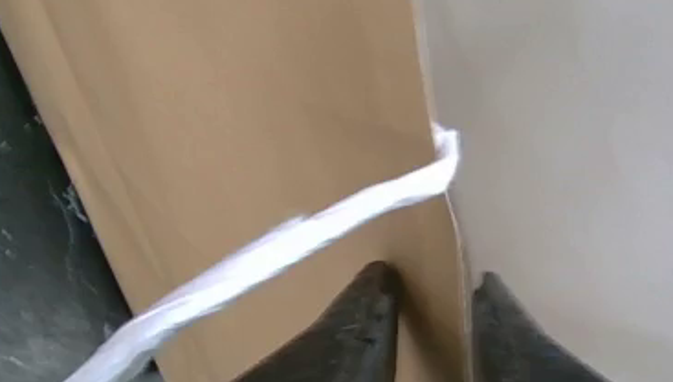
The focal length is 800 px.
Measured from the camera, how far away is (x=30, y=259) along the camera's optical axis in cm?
36.8

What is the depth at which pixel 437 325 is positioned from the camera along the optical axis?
0.460ft

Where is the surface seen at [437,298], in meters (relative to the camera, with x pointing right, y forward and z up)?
(0.018, 0.138, -0.019)

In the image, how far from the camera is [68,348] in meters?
0.377

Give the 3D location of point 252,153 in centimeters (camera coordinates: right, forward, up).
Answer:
(-1.8, 18.5, 0.9)

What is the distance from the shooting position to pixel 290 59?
0.160 metres

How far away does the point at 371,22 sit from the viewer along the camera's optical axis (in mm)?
138

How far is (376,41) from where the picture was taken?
0.138 m

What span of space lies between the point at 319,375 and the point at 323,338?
0.014 m

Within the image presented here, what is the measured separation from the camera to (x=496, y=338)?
105mm

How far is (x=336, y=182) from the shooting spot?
0.161 metres

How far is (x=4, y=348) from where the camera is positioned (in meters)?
0.364

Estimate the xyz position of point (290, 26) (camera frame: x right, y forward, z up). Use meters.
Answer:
(-0.008, 0.156, 0.032)
